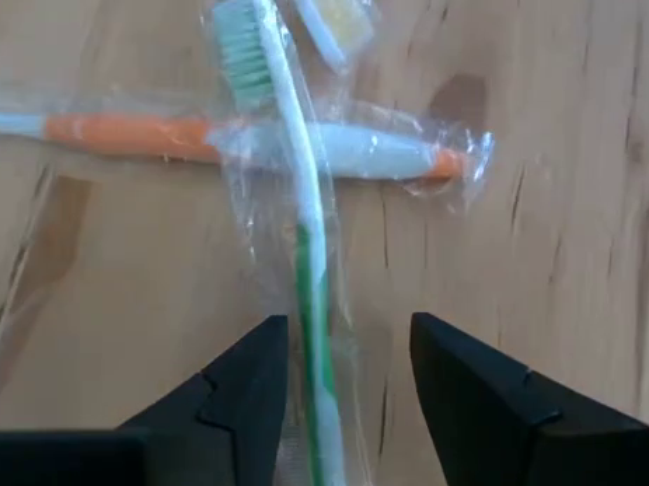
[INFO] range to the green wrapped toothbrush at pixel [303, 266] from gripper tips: 20 millimetres
